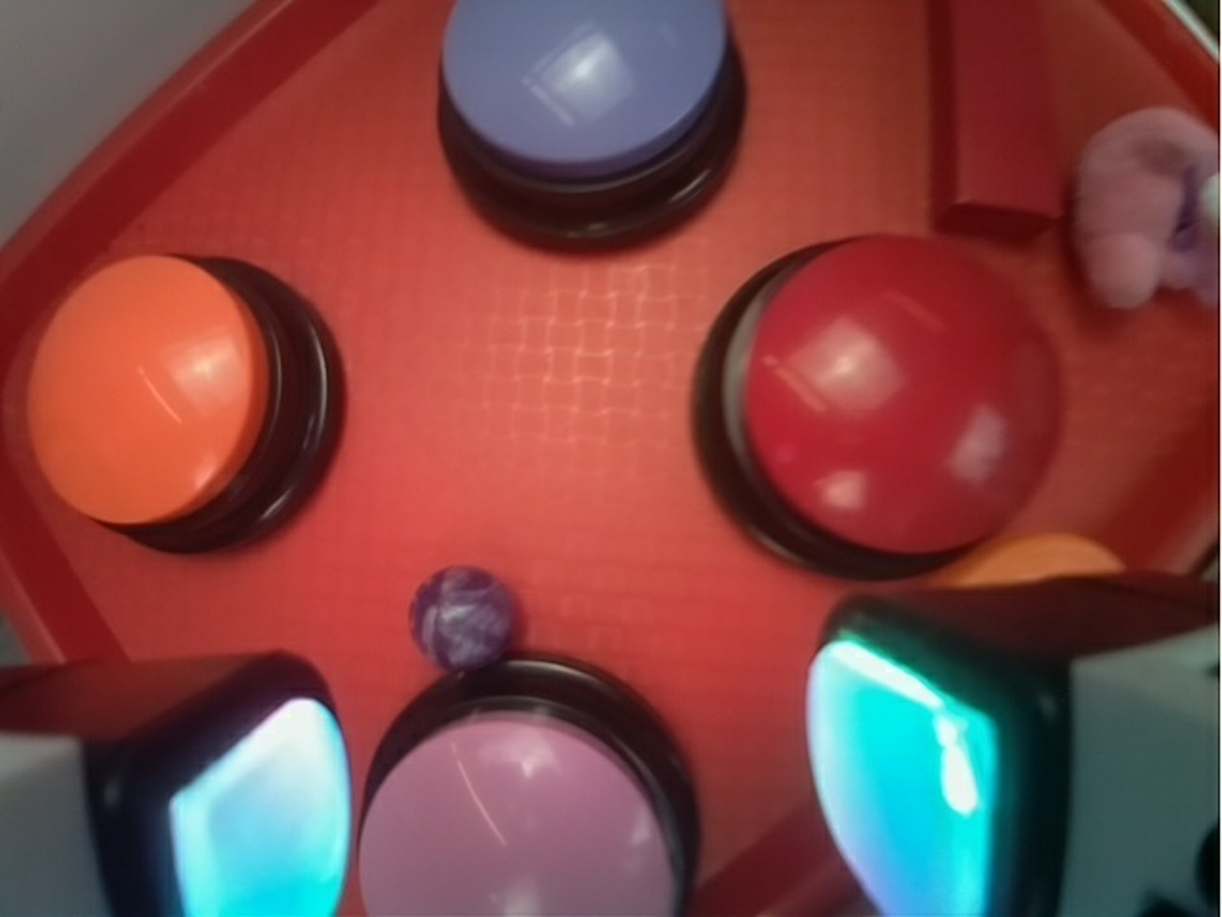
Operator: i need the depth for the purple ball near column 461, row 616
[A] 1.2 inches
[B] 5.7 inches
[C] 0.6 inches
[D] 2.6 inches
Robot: [B]
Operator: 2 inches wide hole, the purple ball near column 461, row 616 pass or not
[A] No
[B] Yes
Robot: [B]
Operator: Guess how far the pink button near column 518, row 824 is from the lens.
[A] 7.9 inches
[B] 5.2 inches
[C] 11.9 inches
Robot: [B]
